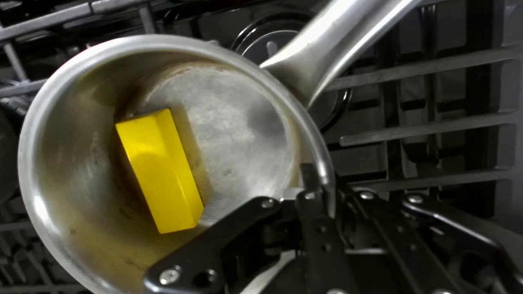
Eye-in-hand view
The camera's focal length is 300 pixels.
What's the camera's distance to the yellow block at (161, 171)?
19.9 cm or so.

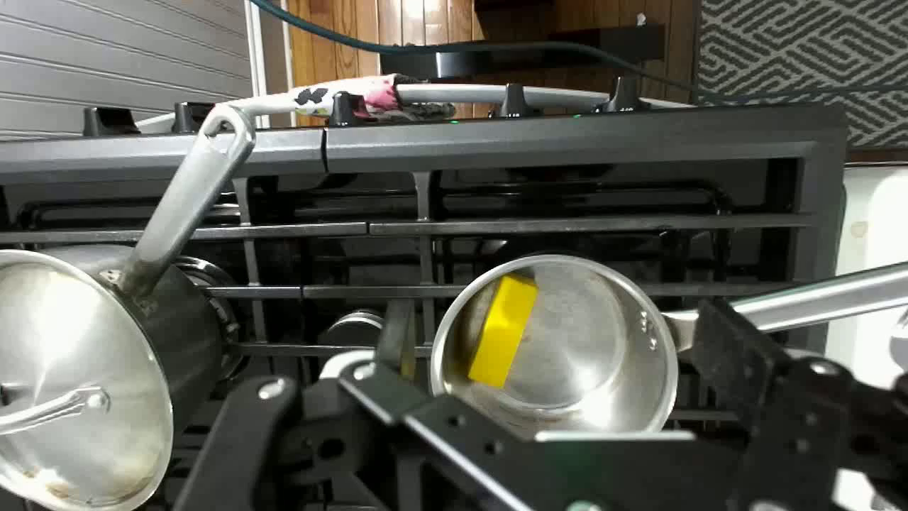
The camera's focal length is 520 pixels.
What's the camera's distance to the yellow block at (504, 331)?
37.9 cm or so.

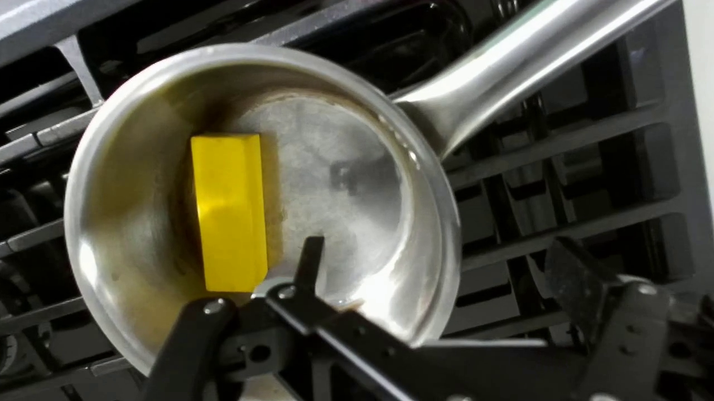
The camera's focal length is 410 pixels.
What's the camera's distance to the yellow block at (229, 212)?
20.7 cm or so.

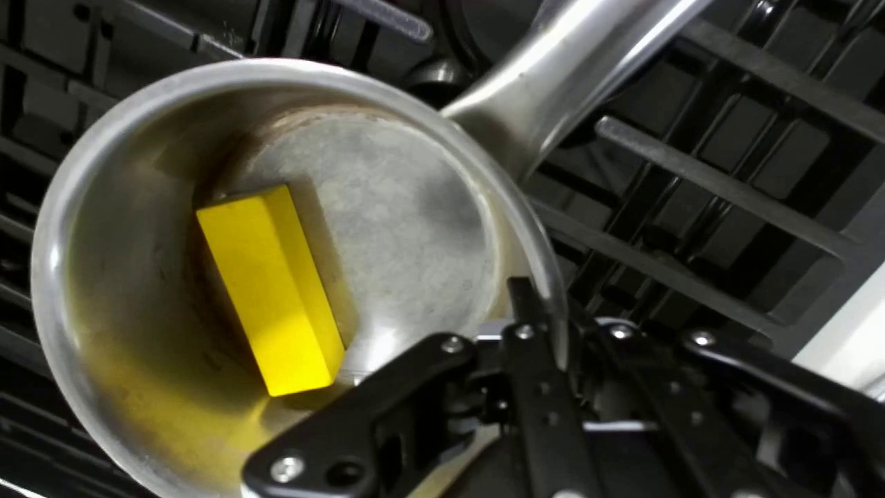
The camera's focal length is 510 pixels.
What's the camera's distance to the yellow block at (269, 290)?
20.4 cm or so.

